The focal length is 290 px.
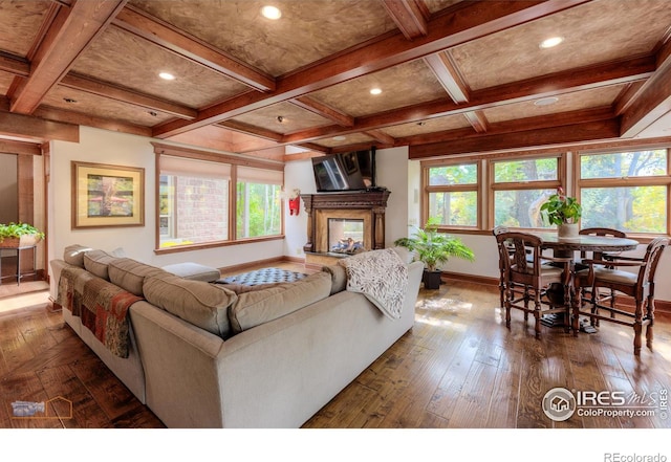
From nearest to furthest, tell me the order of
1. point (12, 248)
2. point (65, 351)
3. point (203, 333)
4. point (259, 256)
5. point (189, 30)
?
1. point (203, 333)
2. point (189, 30)
3. point (65, 351)
4. point (12, 248)
5. point (259, 256)

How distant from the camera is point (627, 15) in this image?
5.93 feet

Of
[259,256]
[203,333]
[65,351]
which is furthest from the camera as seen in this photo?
[259,256]

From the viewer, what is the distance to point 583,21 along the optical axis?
1.88m

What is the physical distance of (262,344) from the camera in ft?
4.37

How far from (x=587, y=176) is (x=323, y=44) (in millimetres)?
4172

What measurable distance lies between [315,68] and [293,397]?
241 cm

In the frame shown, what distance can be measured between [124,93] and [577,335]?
16.7 feet

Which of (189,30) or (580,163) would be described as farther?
(580,163)

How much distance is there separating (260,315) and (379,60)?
6.15 feet

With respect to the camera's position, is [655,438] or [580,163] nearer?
[655,438]

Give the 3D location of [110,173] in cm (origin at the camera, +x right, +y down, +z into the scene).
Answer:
(-312, -80, 408)

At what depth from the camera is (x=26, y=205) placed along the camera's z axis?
4.79 m

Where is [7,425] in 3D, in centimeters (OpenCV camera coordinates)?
(-186, 111, 167)

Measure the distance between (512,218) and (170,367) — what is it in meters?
4.93

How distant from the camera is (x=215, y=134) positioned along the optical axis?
5.25 metres

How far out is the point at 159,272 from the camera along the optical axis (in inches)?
75.1

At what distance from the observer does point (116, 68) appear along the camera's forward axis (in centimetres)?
253

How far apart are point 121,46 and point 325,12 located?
1.59 metres

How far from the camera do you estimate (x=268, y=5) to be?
5.69 feet

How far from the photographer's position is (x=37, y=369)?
2248 millimetres

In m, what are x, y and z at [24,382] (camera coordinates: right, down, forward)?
(-2.19, 1.07, 2.07)

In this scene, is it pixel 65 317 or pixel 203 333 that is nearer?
pixel 203 333
